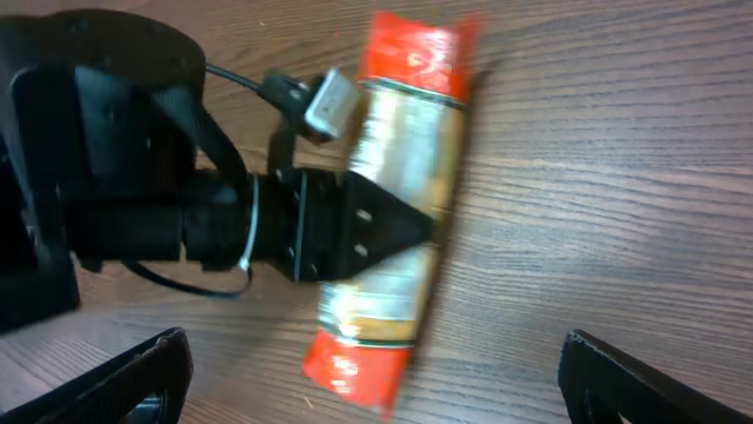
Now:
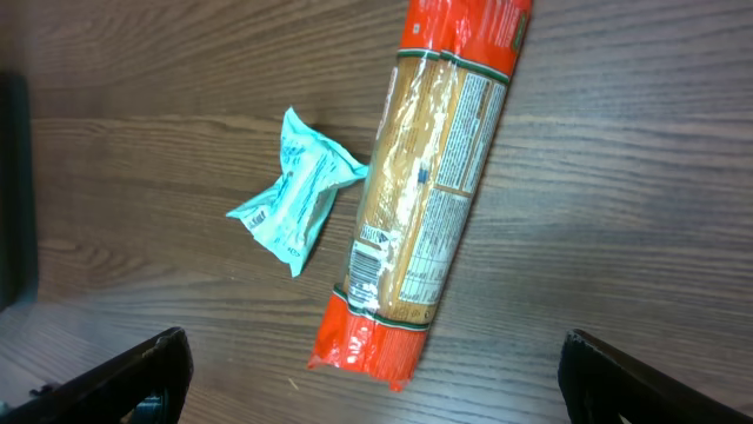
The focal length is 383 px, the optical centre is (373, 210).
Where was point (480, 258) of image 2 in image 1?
[494, 286]
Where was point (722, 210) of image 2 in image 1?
[715, 251]
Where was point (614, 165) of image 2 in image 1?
[617, 207]
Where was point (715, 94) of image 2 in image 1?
[705, 151]
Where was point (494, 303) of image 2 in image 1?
[506, 329]
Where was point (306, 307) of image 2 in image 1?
hidden
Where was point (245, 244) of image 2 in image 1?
hidden
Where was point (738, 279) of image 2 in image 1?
[731, 316]
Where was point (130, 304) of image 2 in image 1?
[153, 317]
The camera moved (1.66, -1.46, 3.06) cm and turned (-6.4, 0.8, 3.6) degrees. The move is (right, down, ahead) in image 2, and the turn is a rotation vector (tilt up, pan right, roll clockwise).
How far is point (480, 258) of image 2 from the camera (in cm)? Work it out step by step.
Match in image 1: (494, 286)
Lens distortion: small
With the camera's turn undone = (494, 286) rotated by (6.4, -0.8, -3.6) degrees = (490, 235)
Parallax in y = 235 - 258 = -23 px
Pixels from centre = 235 - 210 = 25 px
Depth = (focal length * move down - pixels from centre * move ahead) / parallax = (383 * (-1.46) - 25 * 3.06) / (-23) = (-559.18 - 76.5) / (-23) = -635.68 / (-23) = 27.6 cm
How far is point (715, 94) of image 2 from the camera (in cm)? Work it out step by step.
Match in image 1: (705, 151)
Lens distortion: small
With the camera's turn undone = (705, 151) rotated by (6.4, -0.8, -3.6) degrees = (699, 86)
Parallax in x = 699 - 715 = -16 px
Pixels from centre = 699 - 373 = 326 px
Depth = (focal length * move right - pixels from centre * move ahead) / parallax = (383 * 1.66 - 326 * 3.06) / (-16) = (635.78 - 997.56) / (-16) = -361.78 / (-16) = 22.6 cm
